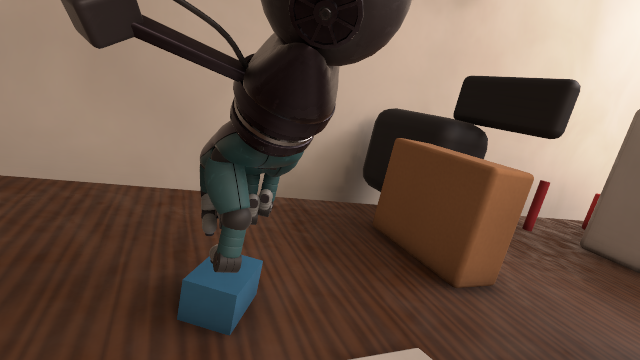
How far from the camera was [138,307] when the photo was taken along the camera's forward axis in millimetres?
304

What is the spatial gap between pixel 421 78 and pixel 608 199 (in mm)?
595

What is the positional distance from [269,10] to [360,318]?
1.029ft

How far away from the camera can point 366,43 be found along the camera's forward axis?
0.515 ft

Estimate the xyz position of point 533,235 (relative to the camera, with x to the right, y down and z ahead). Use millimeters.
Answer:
(557, 145, 881)

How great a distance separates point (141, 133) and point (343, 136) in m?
0.55

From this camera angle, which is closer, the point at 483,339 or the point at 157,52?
the point at 483,339

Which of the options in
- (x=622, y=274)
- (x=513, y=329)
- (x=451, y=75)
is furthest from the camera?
(x=451, y=75)

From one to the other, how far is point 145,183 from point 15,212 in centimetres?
43.4

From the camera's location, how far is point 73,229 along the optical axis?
0.41 metres

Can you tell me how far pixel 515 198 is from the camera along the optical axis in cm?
47.0

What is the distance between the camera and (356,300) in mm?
395

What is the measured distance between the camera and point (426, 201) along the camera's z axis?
1.763 feet

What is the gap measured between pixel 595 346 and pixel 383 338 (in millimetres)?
288

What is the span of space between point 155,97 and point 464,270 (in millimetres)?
747

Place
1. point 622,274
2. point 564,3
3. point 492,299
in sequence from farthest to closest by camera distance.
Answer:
1. point 564,3
2. point 622,274
3. point 492,299

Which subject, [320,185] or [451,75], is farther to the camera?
[451,75]

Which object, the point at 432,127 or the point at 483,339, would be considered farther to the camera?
the point at 432,127

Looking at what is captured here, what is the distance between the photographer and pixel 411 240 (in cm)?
55.9

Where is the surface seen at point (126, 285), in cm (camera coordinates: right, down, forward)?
(-18.9, 10.3, 33.0)

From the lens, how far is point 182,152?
860mm

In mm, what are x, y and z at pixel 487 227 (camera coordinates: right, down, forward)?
(230, 65, 463)

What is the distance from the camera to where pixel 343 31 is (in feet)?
0.49
